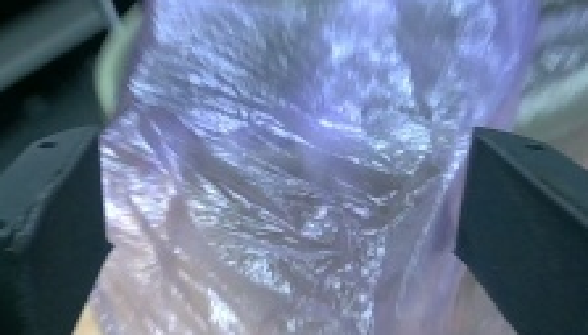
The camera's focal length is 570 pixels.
The distance from the camera to the surface at 64,91 is two hundred nineteen centimetres.
Of the surface at 523,159 and the surface at 46,35, the one in front from the camera's view is the surface at 523,159.
For the surface at 510,220 versus the surface at 38,91, closer to the camera is the surface at 510,220.
The z-distance from the camera to the surface at 27,30 is one hundred eighty-seven centimetres.
